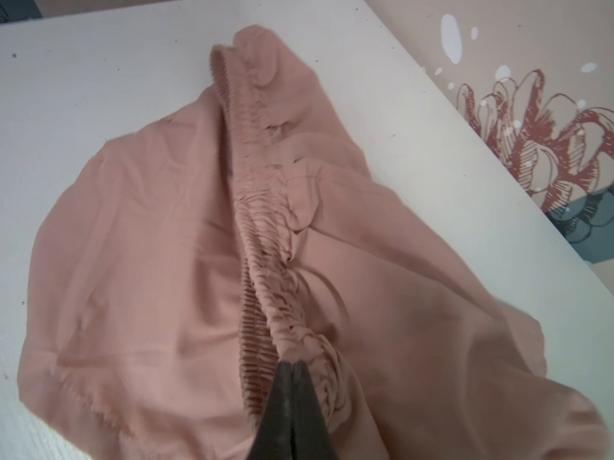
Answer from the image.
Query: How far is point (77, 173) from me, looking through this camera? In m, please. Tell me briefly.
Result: Depth: 0.222 m.
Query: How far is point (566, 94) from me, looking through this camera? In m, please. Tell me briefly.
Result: Depth: 0.342 m.
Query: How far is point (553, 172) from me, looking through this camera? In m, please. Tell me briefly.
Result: Depth: 0.384 m.
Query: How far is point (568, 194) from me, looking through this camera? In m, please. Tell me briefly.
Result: Depth: 0.383 m.
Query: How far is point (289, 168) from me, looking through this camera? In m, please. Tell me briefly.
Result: Depth: 0.230 m.
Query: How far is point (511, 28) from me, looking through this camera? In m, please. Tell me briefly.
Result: Depth: 0.352 m.
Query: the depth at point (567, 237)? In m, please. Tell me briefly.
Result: The camera is 0.402 m from point (567, 237).
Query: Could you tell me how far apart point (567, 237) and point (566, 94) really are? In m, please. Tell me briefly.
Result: It's about 0.188 m.
